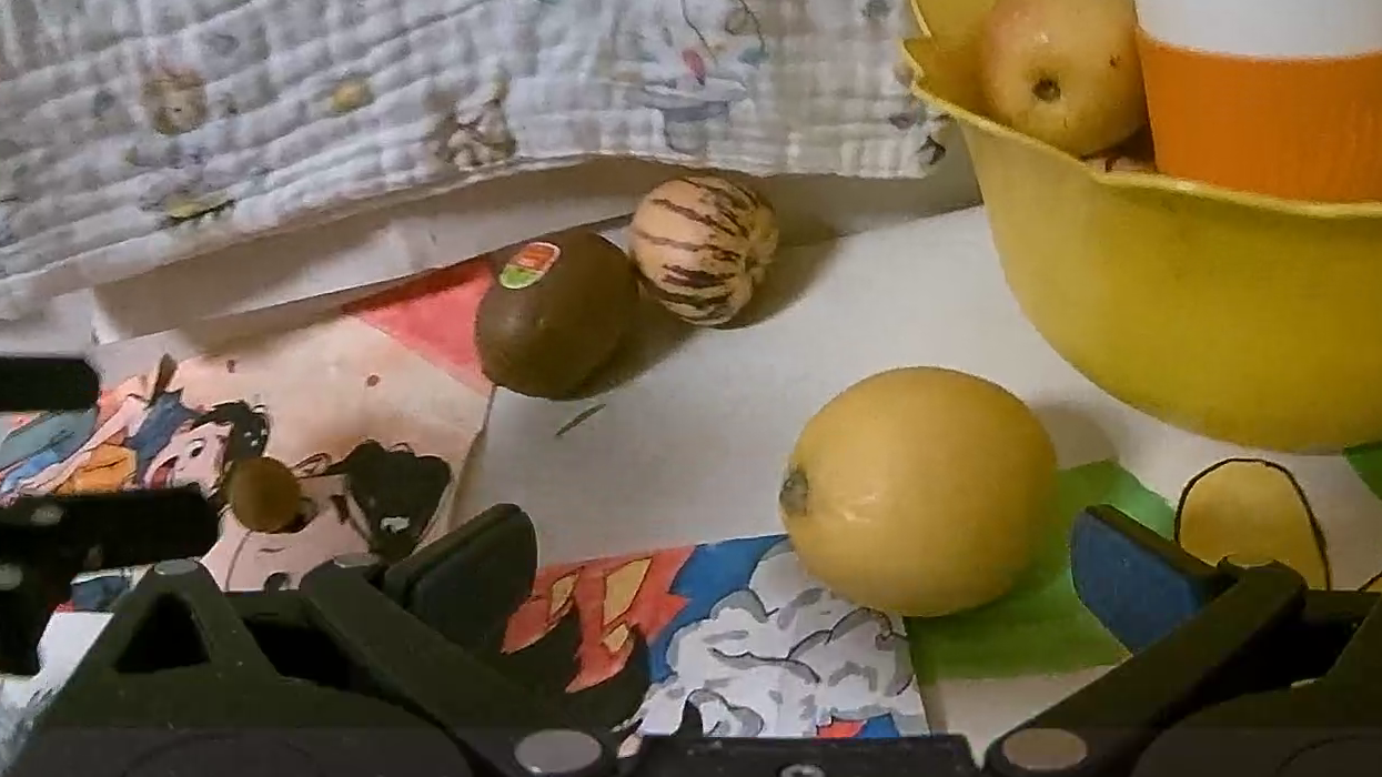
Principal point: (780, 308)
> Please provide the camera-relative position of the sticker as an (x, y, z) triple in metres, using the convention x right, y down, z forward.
(-0.091, -0.016, 0.266)
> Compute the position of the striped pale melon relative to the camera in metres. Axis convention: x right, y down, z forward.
(-0.033, -0.016, 0.275)
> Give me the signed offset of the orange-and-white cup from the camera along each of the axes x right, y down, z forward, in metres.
(0.102, -0.064, 0.149)
